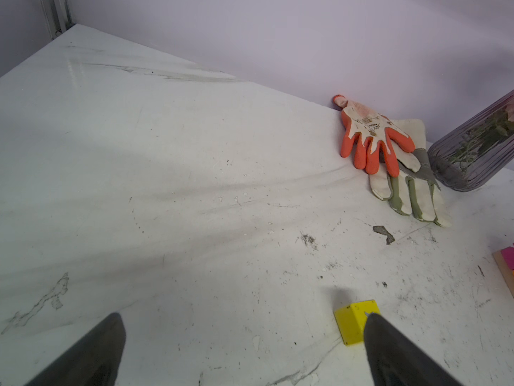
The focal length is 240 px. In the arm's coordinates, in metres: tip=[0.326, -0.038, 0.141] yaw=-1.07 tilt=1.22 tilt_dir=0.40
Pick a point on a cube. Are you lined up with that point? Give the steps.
Cube: pixel (352, 323)
Going straight down, the gripper lands at: (200, 376)
Offset right in the picture ≈ 0.130 m
Offset up in the picture ≈ 0.037 m
Picture right, in the arm's axes = (cos(yaw), sin(yaw)) = (cos(-1.07), sin(-1.07)) = (0.480, -0.877)
Picture up, in the arm's axes = (-sin(yaw), cos(yaw)) = (0.877, 0.480)
Move = offset right · picture right + offset up · picture up = 0.130 · (0.480, -0.877) + 0.037 · (0.877, 0.480) = (0.095, -0.096) m
Goal = tip + move = (0.326, -0.038) + (0.095, -0.096) = (0.421, -0.134) m
Length of the move = √(0.095² + (-0.096)²) = 0.135 m
Lined up (within 0.02 m)? 0.135 ≥ 0.02, so no
